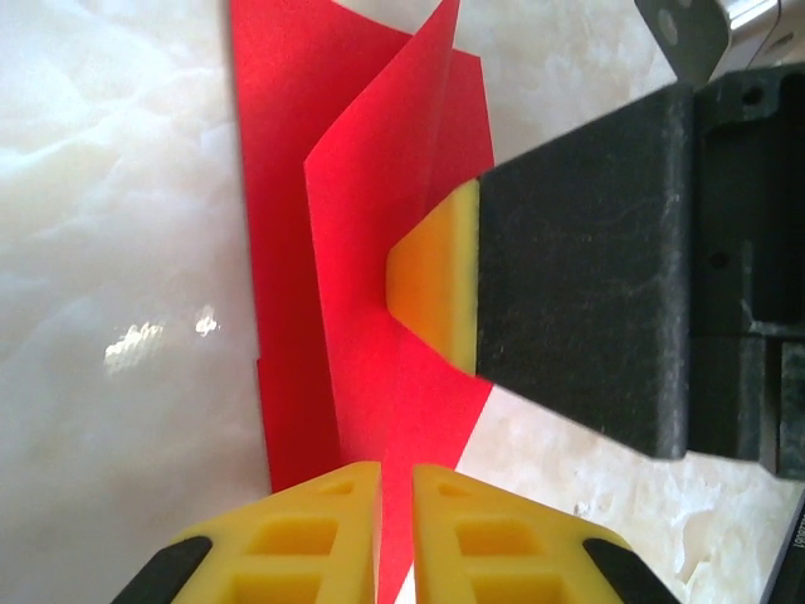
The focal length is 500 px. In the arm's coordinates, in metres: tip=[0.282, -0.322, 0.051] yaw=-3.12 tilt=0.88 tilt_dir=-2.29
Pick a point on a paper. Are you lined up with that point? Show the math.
Paper: at (366, 252)
Where the gripper would land if lowered straight down: (306, 462)
Gap right in the picture ≈ 0.014 m
Gap up in the picture ≈ 0.055 m
Picture right, in the arm's axes = (cos(yaw), sin(yaw)) = (cos(-3.12), sin(-3.12)) = (-1.000, -0.022)
Picture up, in the arm's axes = (-sin(yaw), cos(yaw)) = (0.022, -1.000)
Move = gap right · picture right + gap up · picture up = 0.014 · (-1.000, -0.022) + 0.055 · (0.022, -1.000) = (-0.013, -0.055) m
Goal = tip + move = (0.282, -0.322) + (-0.013, -0.055) = (0.269, -0.377) m
Distance to move = √((-0.013)² + (-0.055)²) = 0.057 m
Lined up (within 0.02 m)? 0.057 ≥ 0.02, so no
